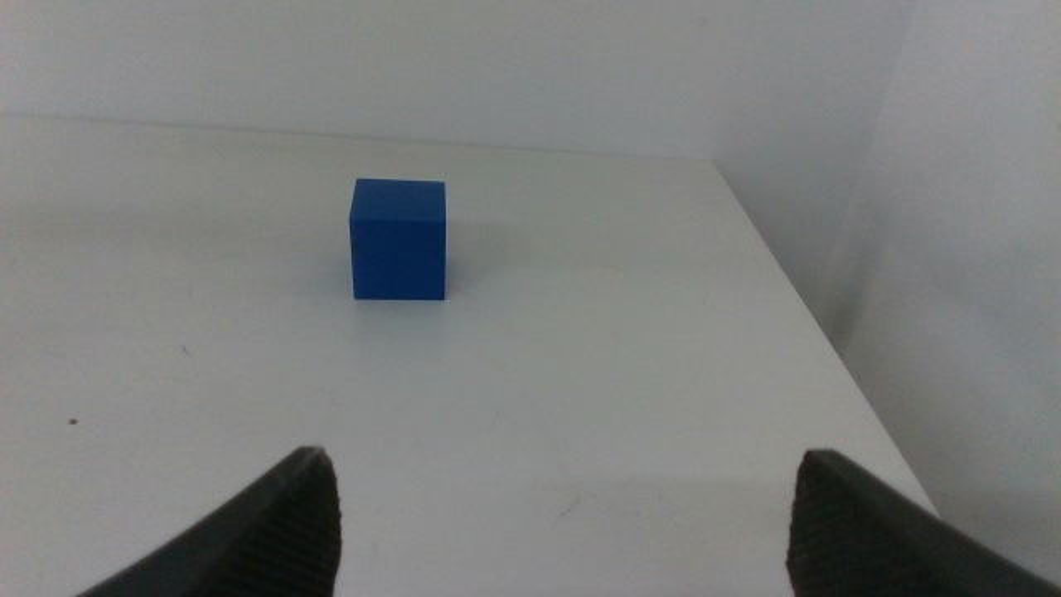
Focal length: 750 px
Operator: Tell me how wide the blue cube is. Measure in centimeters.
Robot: Looks like 5.0 cm.
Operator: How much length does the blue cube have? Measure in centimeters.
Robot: Probably 7.4 cm.
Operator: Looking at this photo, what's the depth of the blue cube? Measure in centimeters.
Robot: Maybe 42.1 cm.
